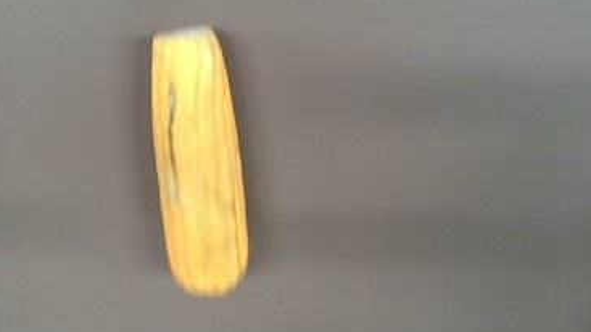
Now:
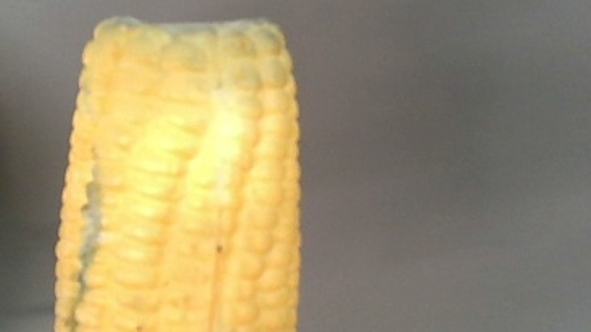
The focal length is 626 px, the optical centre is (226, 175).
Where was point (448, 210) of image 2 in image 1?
[73, 261]
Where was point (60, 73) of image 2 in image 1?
out of view
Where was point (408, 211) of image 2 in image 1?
[32, 254]
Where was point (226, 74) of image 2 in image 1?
moved
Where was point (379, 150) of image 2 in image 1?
[3, 187]
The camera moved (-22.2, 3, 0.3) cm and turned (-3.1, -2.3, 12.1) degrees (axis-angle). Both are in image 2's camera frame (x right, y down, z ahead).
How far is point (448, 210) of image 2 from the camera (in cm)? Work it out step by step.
Match in image 1: (73, 261)
Lens distortion: small
With the camera's turn undone = (73, 261) rotated by (3.1, 2.3, -12.1) degrees = (118, 253)
Parallax in x = 118 - 448 = -330 px
Pixels from centre = 118 - 226 = -108 px
Depth = (focal length * move right - pixels from centre * move ahead) / parallax = (626 * (-22.2) - (-108) * 0.3) / (-330) = (-13897.2 - (-32.4)) / (-330) = -13864.8 / (-330) = 42.0 cm
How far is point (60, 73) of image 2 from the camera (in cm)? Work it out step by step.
Match in image 1: out of view, so can't triangulate
Depth by eye: about 37.5 cm
